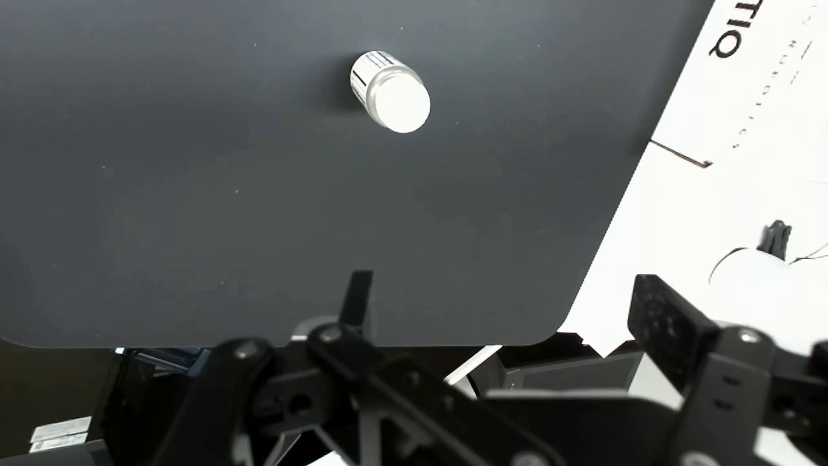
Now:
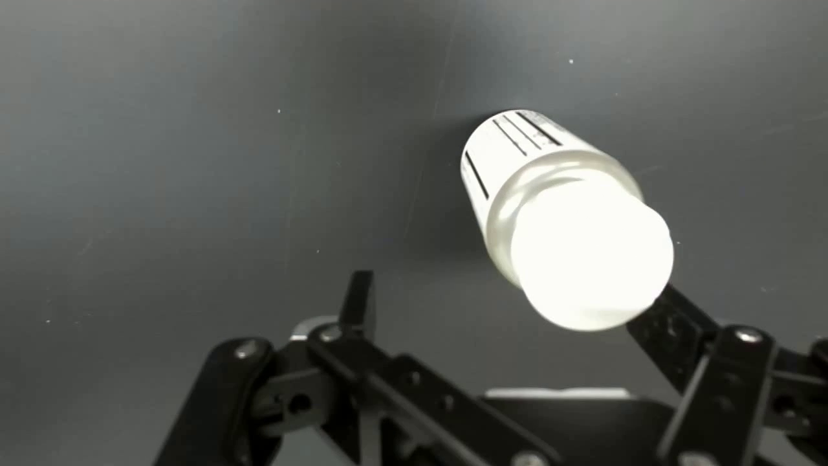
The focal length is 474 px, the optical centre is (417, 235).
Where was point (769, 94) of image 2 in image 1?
[490, 50]
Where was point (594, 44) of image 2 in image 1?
[412, 20]
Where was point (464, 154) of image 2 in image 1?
[352, 72]
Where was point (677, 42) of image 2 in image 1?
[448, 22]
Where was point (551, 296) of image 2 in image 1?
[390, 117]
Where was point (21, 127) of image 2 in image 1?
[104, 45]
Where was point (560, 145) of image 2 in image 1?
[393, 64]
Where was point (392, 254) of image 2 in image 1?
[314, 127]
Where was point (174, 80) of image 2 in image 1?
[198, 24]
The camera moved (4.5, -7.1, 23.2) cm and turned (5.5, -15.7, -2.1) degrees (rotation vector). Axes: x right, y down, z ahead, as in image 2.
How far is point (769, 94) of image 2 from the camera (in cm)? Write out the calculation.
Match in image 1: (490, 50)
Lens distortion: small
Without the rotation = (490, 50) rotated by (-5.5, 15.7, 2.1) degrees = (634, 93)
Disparity in x = 634 - 769 = -135 px
Pixels from centre = 634 - 417 = 217 px
Depth = (focal length * move right - pixels from centre * move ahead) / disparity = (474 * 4.5 - 217 * 23.2) / (-135) = (2133 - 5034.4) / (-135) = -2901.4 / (-135) = 21.5 cm
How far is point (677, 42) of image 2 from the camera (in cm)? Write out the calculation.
Match in image 1: (448, 22)
Lens distortion: small
Without the rotation = (448, 22) rotated by (-5.5, 15.7, 2.1) degrees = (588, 68)
Disparity in x = 588 - 677 = -89 px
Pixels from centre = 588 - 417 = 171 px
Depth = (focal length * move right - pixels from centre * move ahead) / disparity = (474 * 4.5 - 171 * 23.2) / (-89) = (2133 - 3967.2) / (-89) = -1834.2 / (-89) = 20.6 cm
